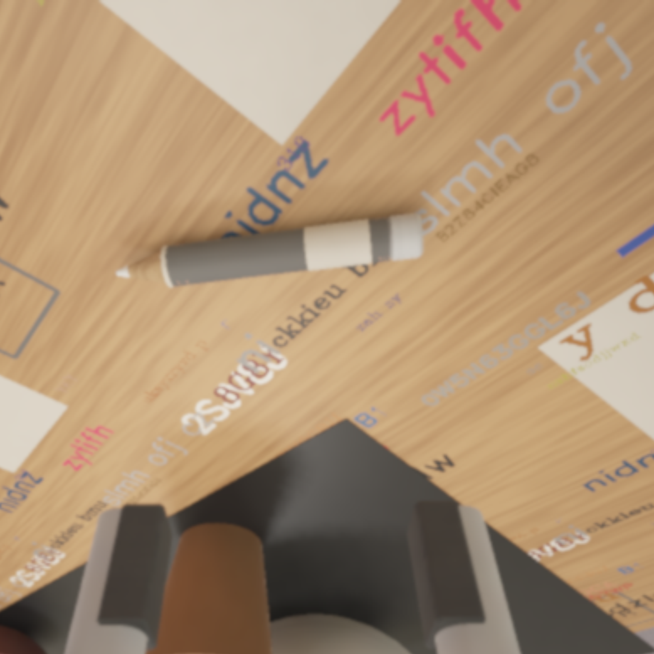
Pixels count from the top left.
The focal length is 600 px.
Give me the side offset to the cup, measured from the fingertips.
34 mm to the left to line up with the cup.
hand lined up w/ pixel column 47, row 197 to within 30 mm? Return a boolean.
False
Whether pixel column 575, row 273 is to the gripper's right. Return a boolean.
True
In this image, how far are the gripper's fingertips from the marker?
About 101 mm straight-line.
